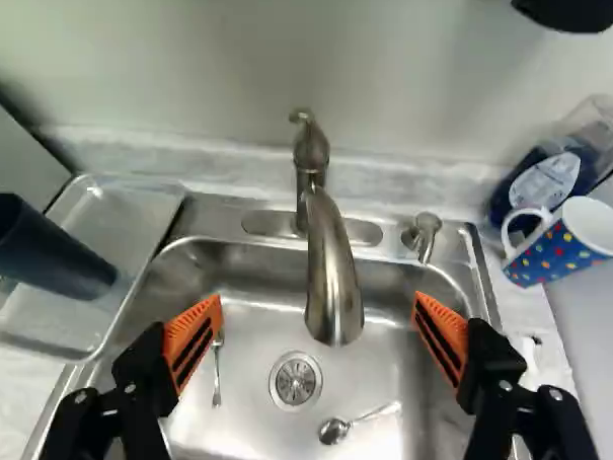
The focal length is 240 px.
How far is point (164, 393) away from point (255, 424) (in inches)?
18.40

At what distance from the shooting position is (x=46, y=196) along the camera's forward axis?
0.445 metres

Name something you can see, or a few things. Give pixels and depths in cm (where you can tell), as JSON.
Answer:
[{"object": "steel sink", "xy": [256, 340], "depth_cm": 54.4}, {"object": "faucet spout", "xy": [331, 285], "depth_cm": 18.9}, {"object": "spoon", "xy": [335, 430], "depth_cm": 45.1}, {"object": "dark blue cup", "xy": [48, 249], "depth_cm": 30.3}, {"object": "bottle", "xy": [548, 177], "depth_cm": 32.0}, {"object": "clear tray", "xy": [149, 208]}]

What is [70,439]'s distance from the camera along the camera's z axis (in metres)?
0.082

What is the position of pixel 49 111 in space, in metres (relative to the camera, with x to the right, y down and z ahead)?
(-0.473, -0.217, 0.459)

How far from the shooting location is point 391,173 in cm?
43.1

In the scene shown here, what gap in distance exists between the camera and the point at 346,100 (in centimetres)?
36.7

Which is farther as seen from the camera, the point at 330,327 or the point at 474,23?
the point at 474,23

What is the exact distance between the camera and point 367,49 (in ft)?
1.011

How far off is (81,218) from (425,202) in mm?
675

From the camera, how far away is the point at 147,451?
79 mm

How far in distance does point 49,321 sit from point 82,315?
5.1 centimetres

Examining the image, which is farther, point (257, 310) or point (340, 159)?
point (257, 310)

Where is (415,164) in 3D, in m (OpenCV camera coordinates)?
(0.190, -0.112, 0.419)

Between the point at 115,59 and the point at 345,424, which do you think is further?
the point at 345,424

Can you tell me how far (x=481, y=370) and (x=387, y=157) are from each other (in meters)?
0.381

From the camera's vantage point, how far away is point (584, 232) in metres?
0.280

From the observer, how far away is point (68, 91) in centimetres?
41.9
